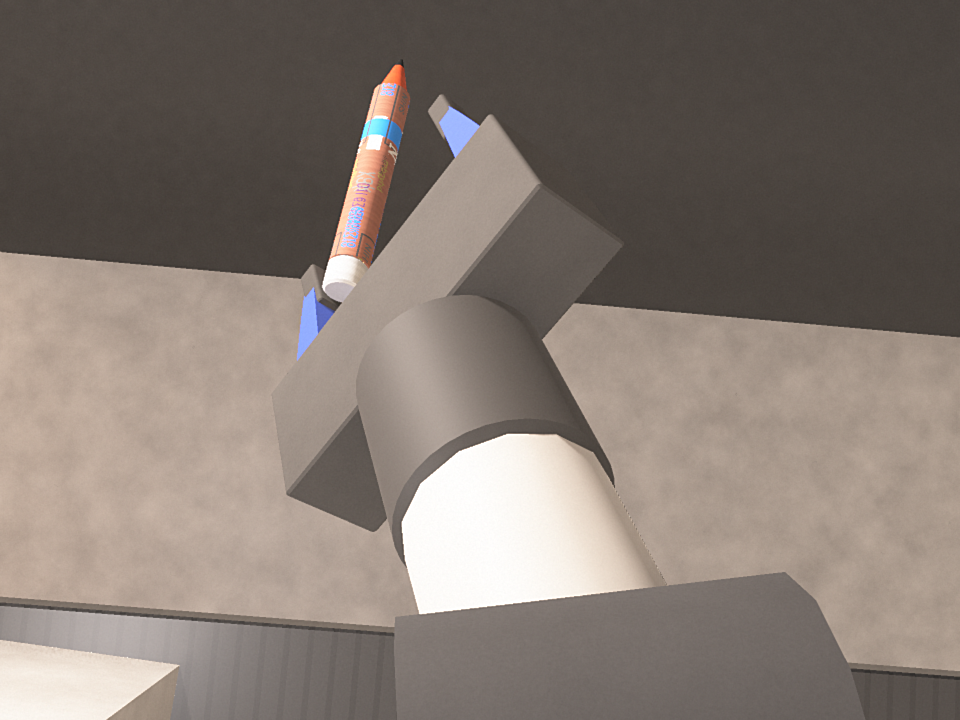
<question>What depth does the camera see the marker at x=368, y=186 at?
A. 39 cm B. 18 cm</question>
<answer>A</answer>
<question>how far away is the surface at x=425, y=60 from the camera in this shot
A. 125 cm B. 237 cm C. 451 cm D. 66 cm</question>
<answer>D</answer>
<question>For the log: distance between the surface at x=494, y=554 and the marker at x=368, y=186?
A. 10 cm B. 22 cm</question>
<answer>B</answer>
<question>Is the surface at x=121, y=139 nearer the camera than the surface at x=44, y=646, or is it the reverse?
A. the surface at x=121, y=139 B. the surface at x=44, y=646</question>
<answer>B</answer>
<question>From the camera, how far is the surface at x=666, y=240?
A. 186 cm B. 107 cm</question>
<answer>B</answer>
